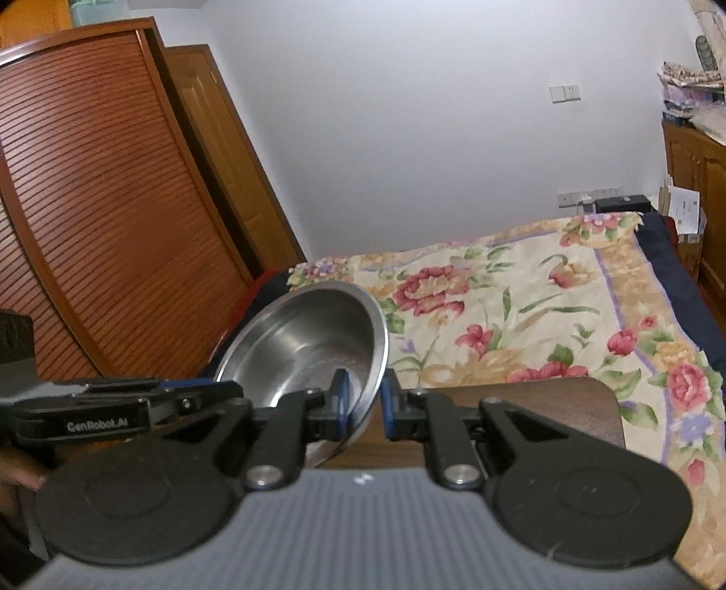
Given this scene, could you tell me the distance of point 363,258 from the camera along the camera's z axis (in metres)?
1.463

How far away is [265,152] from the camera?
213.4 cm

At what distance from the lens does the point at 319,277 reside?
4.558 ft

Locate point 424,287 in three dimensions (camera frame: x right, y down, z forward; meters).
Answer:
(0.194, -0.031, 1.098)

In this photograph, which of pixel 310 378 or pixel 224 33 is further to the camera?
pixel 224 33

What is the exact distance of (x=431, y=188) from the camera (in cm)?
191.3

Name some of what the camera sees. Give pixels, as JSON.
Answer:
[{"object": "dark wooden bench", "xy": [545, 409]}]

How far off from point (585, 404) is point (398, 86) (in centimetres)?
185.2

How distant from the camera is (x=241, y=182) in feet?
6.589

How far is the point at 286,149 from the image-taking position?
2070 mm

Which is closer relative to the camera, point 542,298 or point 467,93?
point 542,298

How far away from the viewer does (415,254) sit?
52.81 inches

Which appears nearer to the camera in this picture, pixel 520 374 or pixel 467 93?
pixel 520 374

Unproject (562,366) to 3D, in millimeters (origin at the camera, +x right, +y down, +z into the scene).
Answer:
(419, 148, 614)

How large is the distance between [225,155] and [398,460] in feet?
6.966

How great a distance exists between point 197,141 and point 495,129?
1482 millimetres

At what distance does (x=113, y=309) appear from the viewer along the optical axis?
0.813 m

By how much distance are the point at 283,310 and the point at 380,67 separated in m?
1.879
